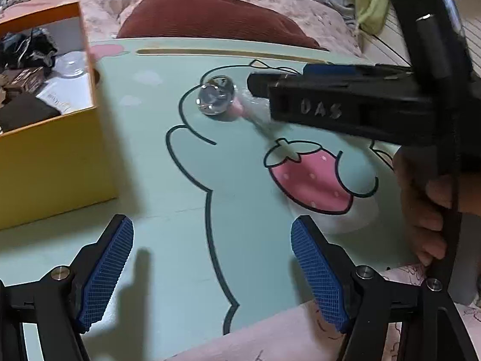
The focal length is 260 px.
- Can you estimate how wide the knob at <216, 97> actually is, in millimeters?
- Roughly 30 mm.
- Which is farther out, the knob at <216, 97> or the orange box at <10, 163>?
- The knob.
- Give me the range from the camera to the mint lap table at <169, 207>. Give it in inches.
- Roughly 5.9 in.
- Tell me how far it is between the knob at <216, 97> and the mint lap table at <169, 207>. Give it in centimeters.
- Roughly 9.7 cm.
